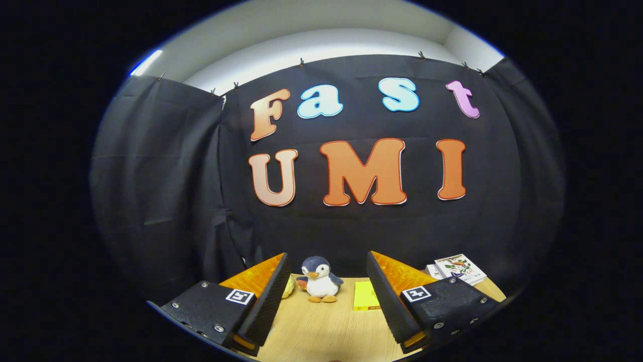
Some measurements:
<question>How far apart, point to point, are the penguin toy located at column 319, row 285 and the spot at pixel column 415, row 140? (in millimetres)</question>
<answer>750</answer>
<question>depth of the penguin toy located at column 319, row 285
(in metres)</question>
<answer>0.47</answer>
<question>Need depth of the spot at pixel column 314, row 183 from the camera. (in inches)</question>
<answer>30</answer>
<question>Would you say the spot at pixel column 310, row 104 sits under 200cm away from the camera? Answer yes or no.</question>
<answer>yes</answer>
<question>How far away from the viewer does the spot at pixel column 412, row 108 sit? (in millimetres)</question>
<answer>592</answer>
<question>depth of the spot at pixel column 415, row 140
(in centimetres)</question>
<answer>61</answer>
